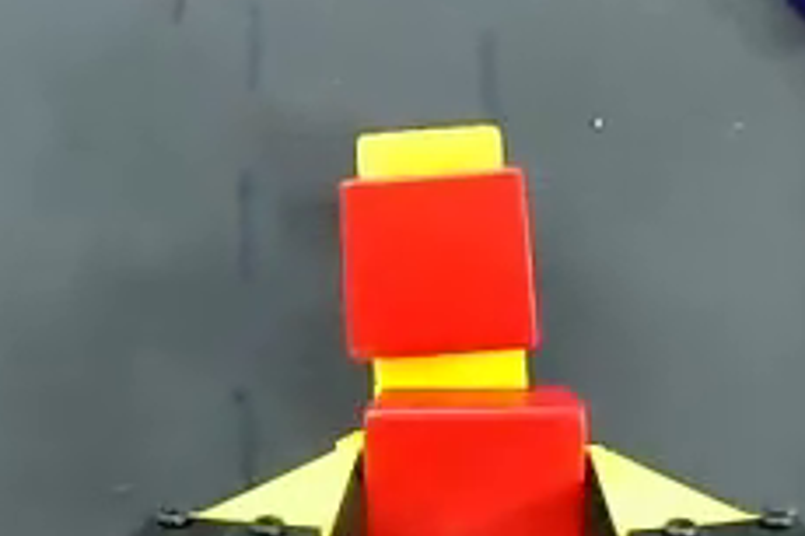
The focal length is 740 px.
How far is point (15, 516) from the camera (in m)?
0.213
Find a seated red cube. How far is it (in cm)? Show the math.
Location: (439, 264)
Opposite edges: (430, 172), (443, 357)
Size in pixels = sqrt((443 - 430)**2 + (357 - 172)**2) = 185 px
Physical size ~ 3.0 cm
Distance = focal length * physical size / size in pixels = 740 * 3.0 / 185 = 12.0 cm
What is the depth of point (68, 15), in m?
0.261
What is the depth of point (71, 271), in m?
0.236
